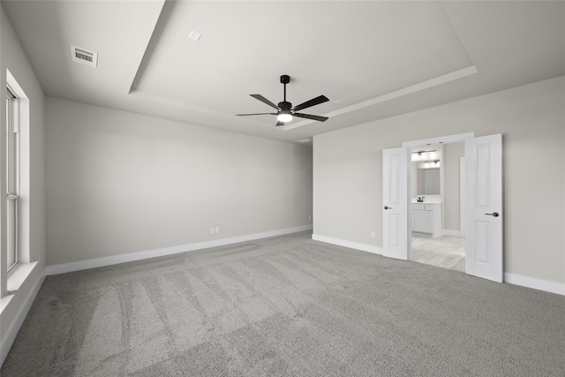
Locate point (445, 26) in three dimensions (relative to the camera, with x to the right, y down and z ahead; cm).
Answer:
(154, -152, 226)

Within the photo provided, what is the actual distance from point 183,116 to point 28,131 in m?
2.25

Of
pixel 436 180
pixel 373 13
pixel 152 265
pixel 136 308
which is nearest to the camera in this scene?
pixel 373 13

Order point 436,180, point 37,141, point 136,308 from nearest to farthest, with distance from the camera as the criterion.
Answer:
point 136,308
point 37,141
point 436,180

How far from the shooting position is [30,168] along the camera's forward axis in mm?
2811

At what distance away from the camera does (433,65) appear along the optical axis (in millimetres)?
2965

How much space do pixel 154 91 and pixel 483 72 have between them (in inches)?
179

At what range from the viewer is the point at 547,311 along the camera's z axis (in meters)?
2.63

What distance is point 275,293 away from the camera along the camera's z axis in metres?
3.05

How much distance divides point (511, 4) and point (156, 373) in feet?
12.8

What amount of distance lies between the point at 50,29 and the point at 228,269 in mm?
3499

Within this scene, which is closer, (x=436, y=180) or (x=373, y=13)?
(x=373, y=13)

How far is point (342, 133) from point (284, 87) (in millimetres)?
2847

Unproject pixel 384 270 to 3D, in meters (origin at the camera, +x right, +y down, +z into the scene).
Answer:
(1.67, 1.35, 3.93)

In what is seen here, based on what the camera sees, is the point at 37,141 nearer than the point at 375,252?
Yes

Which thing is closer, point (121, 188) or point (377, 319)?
point (377, 319)

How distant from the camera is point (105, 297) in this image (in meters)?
2.92

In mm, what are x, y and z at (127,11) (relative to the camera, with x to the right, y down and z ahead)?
(-1262, -1439, 1954)

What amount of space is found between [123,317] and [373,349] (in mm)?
2472

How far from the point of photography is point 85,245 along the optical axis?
402 cm

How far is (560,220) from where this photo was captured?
10.2ft

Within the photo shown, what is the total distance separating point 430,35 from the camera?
2.39 m

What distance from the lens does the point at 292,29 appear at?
7.50 ft
